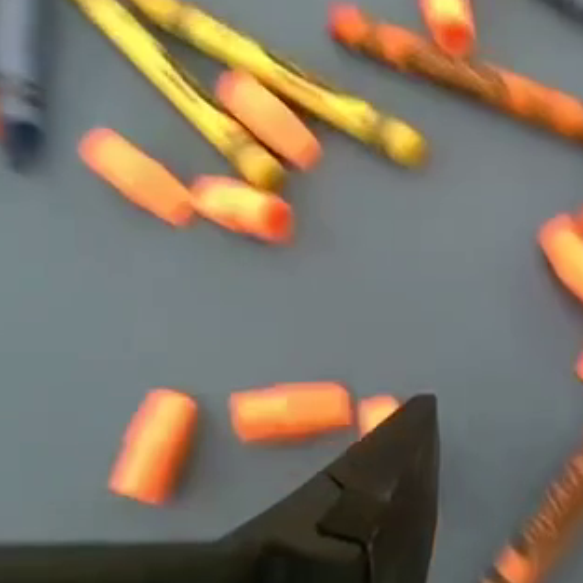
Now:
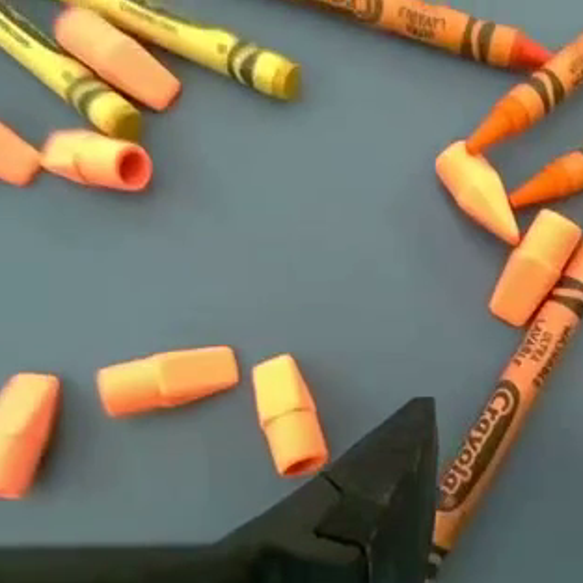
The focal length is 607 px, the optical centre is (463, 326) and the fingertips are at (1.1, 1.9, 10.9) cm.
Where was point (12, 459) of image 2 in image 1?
[149, 467]
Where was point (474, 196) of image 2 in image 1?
[572, 270]
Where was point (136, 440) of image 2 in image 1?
[261, 462]
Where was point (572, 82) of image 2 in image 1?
out of view
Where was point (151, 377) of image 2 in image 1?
[276, 405]
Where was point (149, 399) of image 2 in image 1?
[274, 425]
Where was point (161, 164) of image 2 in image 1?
[301, 218]
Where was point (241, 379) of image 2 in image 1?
[351, 415]
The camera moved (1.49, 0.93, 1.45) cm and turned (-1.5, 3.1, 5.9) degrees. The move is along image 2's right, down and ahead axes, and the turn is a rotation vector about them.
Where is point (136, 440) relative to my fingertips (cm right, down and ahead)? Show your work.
Match in image 1: (261, 462)
Lens distortion: small
With the camera's turn undone = (261, 462) rotated by (1.5, -3.1, -5.9) degrees = (240, 470)
Disparity in x = 240 - 136 = 104 px
Pixels from centre = 240 - 463 = -223 px
Depth = (focal length × move right - pixels from centre × move ahead) / disparity = (607 × 1.49 - (-223) × 1.45) / 104 = (904.43 - (-323.35)) / 104 = 1227.78 / 104 = 11.8 cm
Right of the camera = (x - centre x) × depth / focal length = (136 - 463) × 11.8 / 607 = -6.4 cm
Down from the camera = (y - centre y) × depth / focal length = (440 - 326) × 11.8 / 607 = 2.2 cm
From the fingertips = (right, down, depth) - fingertips = (-6.4, 2.2, 11.8) - (1.1, 1.9, 10.9) = (-7.5, 0.3, 0.9) cm
Would the fingertips close on that exact spot? no
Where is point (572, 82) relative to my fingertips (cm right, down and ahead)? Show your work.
Match in image 1: out of view, so can't triangulate
Estimated depth ≈ 13.5 cm
Right of the camera = (x - centre x) × depth / focal length = (572 - 463) × 13.5 / 607 = 2.4 cm
Down from the camera = (y - centre y) × depth / focal length = (82 - 326) × 13.5 / 607 = -5.4 cm
From the fingertips = (right, down, depth) - fingertips = (2.4, -5.4, 13.5) - (1.1, 1.9, 10.9) = (1.3, -7.3, 2.6) cm
Would the fingertips close on that exact spot? no
